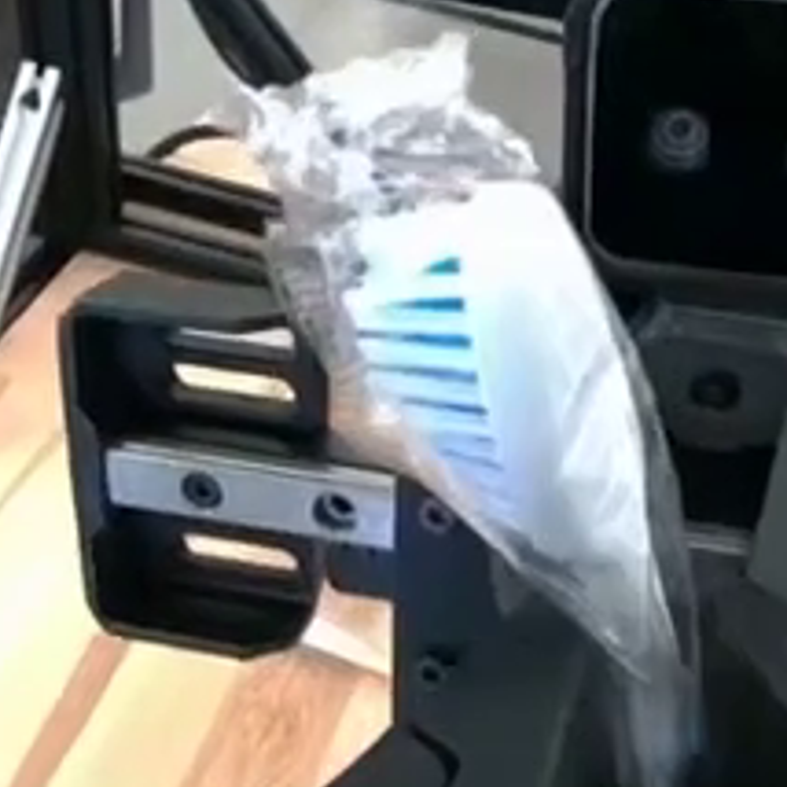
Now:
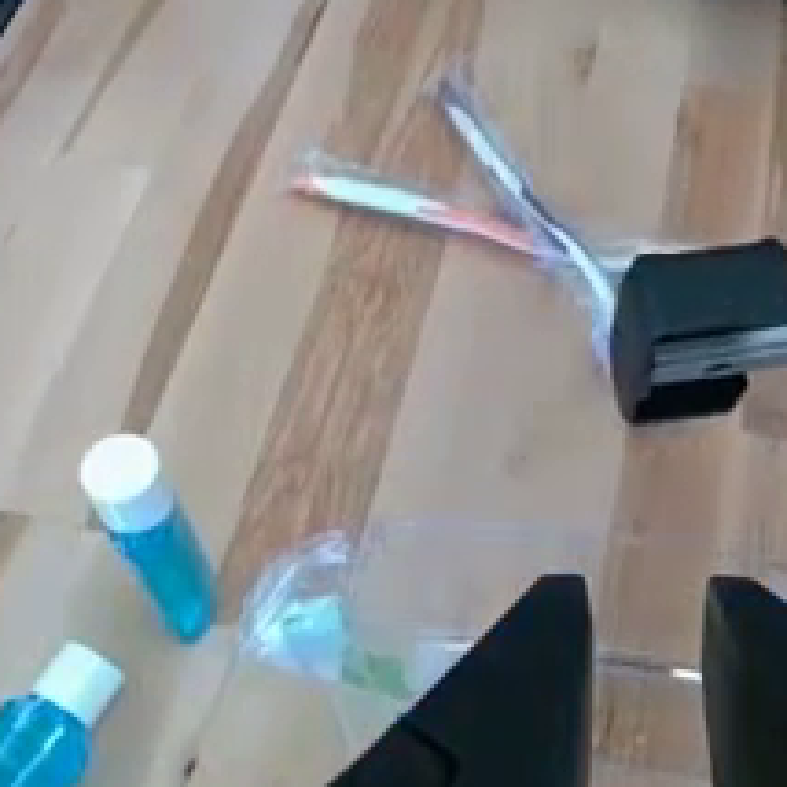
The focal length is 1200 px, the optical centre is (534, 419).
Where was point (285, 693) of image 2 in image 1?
out of view
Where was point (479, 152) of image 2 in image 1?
hidden
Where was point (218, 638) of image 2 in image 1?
out of view
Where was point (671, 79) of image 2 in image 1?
hidden
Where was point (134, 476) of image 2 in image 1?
out of view
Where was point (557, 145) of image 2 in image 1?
hidden
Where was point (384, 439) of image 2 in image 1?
out of view
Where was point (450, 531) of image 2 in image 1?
out of view
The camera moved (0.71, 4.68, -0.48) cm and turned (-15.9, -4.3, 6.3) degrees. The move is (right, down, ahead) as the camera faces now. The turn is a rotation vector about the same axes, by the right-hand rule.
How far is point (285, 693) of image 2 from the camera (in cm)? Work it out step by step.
In image 1: out of view, so can't triangulate
Estimated depth ≈ 39.8 cm
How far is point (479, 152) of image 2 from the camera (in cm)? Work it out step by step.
In image 1: hidden, so can't triangulate
Estimated depth ≈ 52.1 cm
